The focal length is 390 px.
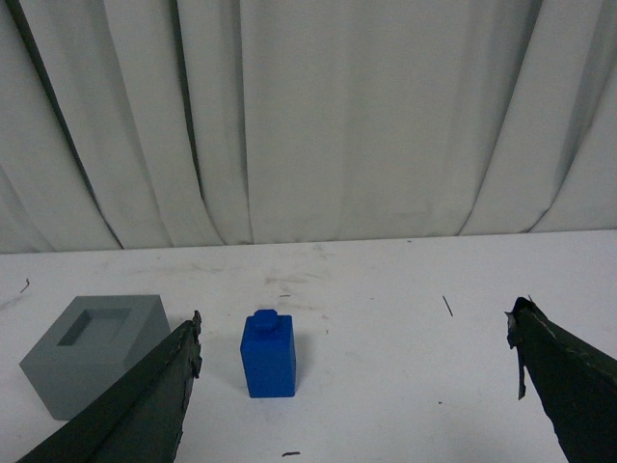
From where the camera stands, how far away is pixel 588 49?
0.464 meters

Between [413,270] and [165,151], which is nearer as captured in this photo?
[165,151]

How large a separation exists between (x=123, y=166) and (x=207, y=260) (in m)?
0.179

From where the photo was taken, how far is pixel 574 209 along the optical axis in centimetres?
60.3

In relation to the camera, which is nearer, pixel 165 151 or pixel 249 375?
pixel 249 375

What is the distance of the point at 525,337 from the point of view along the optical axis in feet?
0.309

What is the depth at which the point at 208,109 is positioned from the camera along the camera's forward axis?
47.2 centimetres

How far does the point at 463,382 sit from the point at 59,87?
0.561 m

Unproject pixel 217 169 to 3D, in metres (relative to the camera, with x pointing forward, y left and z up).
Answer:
(0.524, 0.125, 0.091)

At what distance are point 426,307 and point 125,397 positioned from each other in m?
0.457

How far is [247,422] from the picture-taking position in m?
0.355

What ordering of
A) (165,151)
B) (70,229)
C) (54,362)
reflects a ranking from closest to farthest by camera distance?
(54,362) < (165,151) < (70,229)

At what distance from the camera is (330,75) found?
465 millimetres

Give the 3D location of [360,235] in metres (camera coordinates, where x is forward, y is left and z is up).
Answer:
(0.617, -0.082, 0.001)

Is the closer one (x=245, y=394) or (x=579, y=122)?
(x=245, y=394)

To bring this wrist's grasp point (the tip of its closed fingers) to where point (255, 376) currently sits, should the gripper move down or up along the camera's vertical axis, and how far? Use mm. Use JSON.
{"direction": "down", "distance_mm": 110}

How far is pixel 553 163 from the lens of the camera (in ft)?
1.801

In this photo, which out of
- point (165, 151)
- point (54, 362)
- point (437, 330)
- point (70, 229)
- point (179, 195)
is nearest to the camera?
point (54, 362)

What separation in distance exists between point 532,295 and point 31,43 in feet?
2.274

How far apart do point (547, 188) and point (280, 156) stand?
40.3 cm

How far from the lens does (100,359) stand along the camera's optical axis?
32.4 centimetres

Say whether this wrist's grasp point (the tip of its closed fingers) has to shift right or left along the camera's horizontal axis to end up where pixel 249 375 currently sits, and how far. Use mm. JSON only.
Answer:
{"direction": "left", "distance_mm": 64}

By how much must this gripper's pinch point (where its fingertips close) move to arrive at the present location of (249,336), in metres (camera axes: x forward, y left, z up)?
(0.247, 0.062, -0.068)

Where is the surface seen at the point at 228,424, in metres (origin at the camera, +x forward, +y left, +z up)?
(0.353, 0.074, -0.175)

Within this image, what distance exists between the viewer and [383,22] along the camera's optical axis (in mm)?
438

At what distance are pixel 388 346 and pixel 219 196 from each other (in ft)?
1.018

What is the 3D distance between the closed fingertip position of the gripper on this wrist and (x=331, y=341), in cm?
35.2
